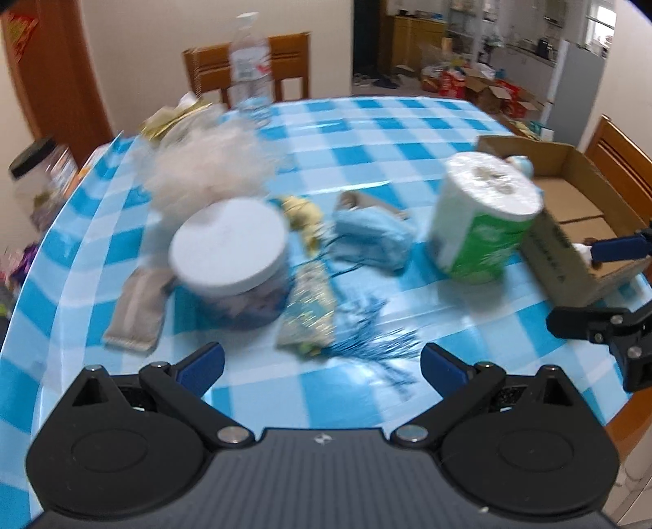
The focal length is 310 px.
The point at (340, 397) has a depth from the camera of 8.6 in.
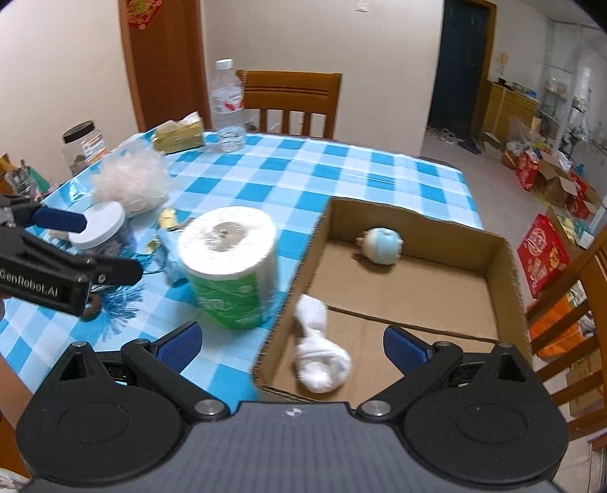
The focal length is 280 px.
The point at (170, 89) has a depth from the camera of 70.8 in.
